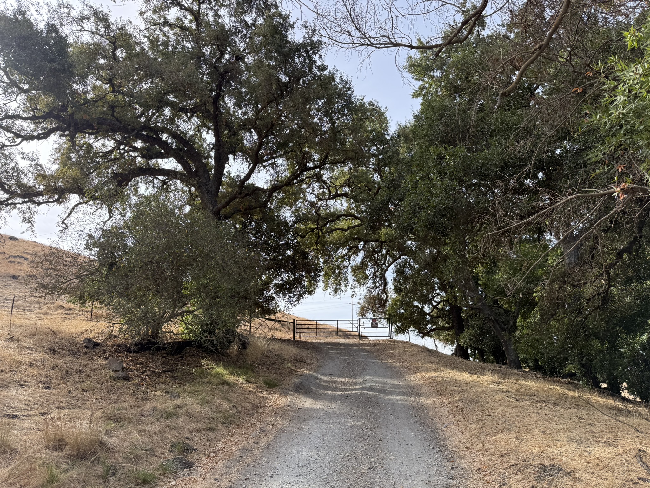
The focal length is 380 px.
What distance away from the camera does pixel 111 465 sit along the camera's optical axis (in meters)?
4.69

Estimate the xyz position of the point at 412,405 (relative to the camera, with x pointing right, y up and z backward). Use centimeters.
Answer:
(193, -358, -833)

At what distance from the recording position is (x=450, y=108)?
11.7 m

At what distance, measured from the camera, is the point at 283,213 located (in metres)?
17.7

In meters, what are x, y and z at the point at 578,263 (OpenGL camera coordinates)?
(6.41, -0.50, -9.51)

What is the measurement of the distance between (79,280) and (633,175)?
1139 centimetres

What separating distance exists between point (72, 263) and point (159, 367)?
11.0ft

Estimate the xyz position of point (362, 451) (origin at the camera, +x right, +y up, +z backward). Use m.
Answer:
(0.57, -3.16, -5.72)

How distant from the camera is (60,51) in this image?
10.5 meters

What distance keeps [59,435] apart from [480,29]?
10.2 metres

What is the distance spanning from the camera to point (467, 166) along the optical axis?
1009 centimetres

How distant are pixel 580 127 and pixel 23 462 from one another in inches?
334

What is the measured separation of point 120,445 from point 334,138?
11451 millimetres

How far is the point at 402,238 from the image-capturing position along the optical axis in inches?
523

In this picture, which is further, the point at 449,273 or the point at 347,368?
the point at 347,368

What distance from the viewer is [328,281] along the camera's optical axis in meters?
23.3

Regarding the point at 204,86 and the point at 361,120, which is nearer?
the point at 204,86

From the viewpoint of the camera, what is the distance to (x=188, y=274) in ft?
30.8

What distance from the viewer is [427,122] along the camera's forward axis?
12.2m

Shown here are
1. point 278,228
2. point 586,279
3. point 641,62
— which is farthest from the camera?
point 278,228

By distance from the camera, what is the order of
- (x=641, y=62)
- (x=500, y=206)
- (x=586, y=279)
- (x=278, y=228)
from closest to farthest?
1. (x=641, y=62)
2. (x=500, y=206)
3. (x=586, y=279)
4. (x=278, y=228)

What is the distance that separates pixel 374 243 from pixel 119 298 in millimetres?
14075
